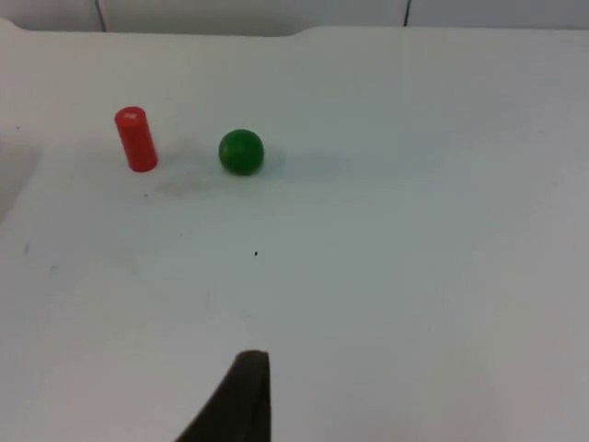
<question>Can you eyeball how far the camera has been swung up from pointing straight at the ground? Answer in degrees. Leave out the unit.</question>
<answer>42</answer>
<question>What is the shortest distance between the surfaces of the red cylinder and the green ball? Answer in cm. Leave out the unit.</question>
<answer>6.6</answer>
